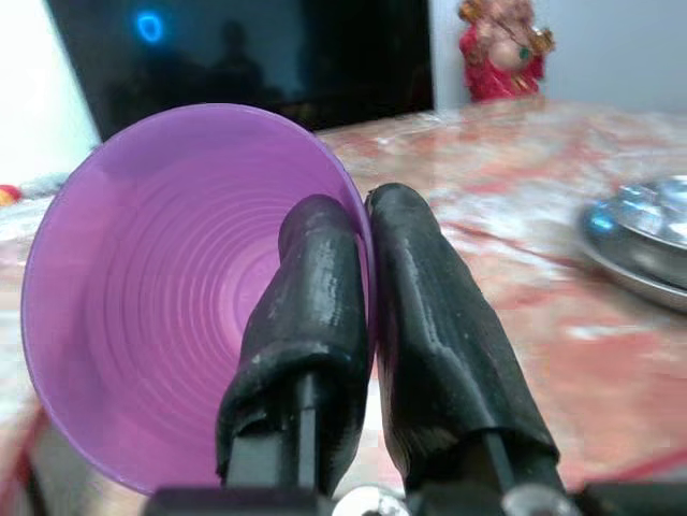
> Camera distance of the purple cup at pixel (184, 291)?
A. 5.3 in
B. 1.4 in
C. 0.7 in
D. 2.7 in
A
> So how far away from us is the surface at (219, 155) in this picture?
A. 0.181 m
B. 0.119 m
B
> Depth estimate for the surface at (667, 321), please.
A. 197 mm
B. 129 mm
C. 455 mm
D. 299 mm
D
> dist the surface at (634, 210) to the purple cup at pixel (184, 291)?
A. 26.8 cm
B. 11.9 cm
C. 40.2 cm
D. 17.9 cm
C
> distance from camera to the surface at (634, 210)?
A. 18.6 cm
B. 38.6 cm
B
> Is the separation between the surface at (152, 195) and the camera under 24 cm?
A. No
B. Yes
B
